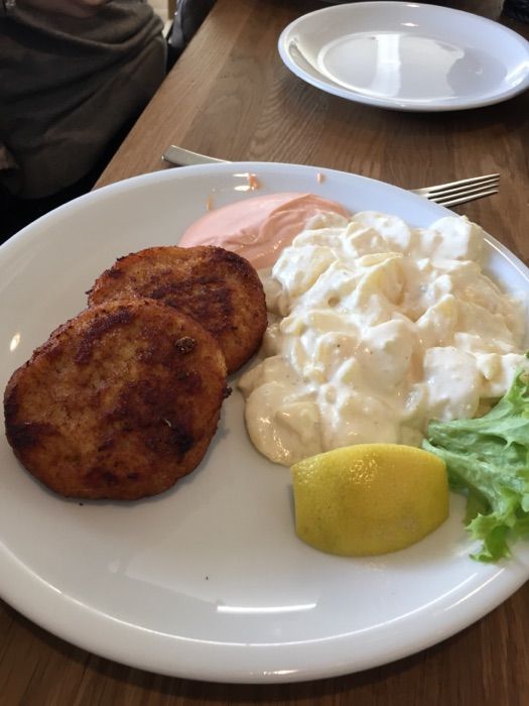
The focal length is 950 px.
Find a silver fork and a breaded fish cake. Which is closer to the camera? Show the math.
Silver fork: pixel (428, 193), depth ≈ 50.5 cm
Breaded fish cake: pixel (117, 401), depth ≈ 35.6 cm
Depths: 35.6 < 50.5
Closer to the camera: breaded fish cake
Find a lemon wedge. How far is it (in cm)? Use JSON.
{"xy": [368, 498], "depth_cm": 33.9}
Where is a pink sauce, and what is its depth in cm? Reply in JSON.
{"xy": [259, 224], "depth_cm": 46.0}
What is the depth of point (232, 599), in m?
0.333
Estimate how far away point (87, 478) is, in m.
0.348
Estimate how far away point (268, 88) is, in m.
0.610
